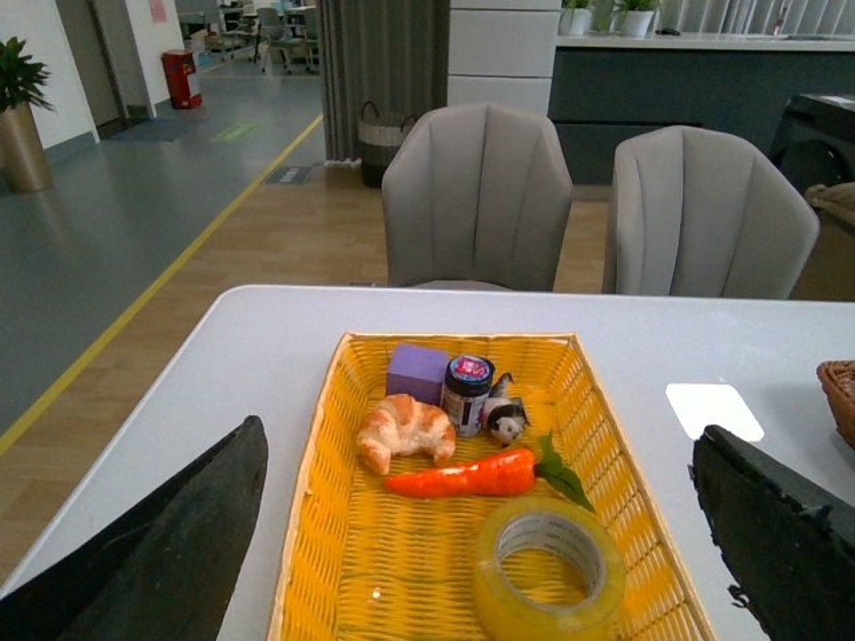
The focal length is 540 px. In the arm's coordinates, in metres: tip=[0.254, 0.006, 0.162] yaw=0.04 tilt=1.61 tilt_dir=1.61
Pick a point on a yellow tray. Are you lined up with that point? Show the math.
Yellow tray: pixel (309, 536)
Where the gripper would land if it went straight down: below the picture
Gap right in the picture ≈ -0.088 m
Gap up in the picture ≈ 0.202 m
Picture right, in the arm's axes = (cos(yaw), sin(yaw)) = (cos(0.04), sin(0.04)) = (0.999, 0.040)
Picture up, in the arm's axes = (-sin(yaw), cos(yaw)) = (-0.040, 0.999)
Move = gap right × picture right + gap up × picture up = -0.088 × (0.999, 0.040) + 0.202 × (-0.040, 0.999) = (-0.096, 0.198) m
Goal = tip + move = (0.254, 0.006) + (-0.096, 0.198) = (0.158, 0.204) m
Length of the move = √((-0.096)² + 0.198²) = 0.220 m
Lined up (within 0.02 m)? 0.220 ≥ 0.02, so no
